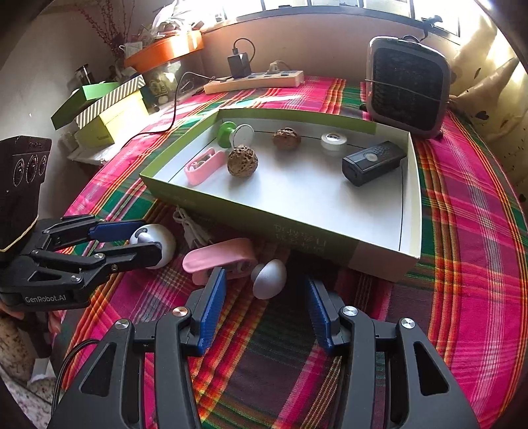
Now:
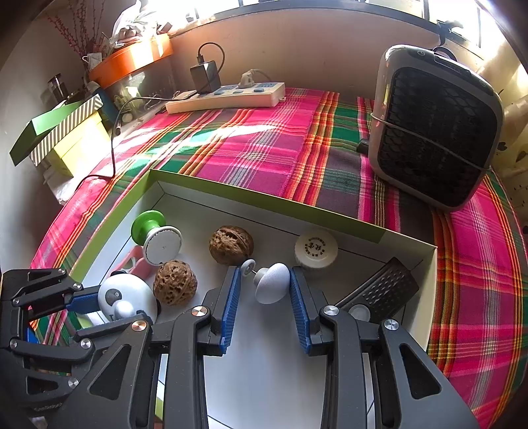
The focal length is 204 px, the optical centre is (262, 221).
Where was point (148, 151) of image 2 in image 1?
[199, 114]
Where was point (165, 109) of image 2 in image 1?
[202, 91]
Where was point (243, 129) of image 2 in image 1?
[276, 98]
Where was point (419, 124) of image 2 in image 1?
[393, 79]
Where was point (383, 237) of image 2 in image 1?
[376, 129]
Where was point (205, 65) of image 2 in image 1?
[240, 55]
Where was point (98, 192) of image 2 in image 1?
[152, 141]
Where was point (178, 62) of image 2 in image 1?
[207, 56]
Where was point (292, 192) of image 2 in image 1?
hidden
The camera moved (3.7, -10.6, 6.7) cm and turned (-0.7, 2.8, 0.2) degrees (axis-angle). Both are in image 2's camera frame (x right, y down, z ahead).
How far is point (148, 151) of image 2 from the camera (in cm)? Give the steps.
Same point in image 1: (199, 114)
Lens distortion: too large to triangulate
Estimated depth ≈ 27.3 cm
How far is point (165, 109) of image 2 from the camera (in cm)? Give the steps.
Same point in image 1: (202, 91)
Lens distortion: too large to triangulate
Estimated depth ≈ 40.7 cm
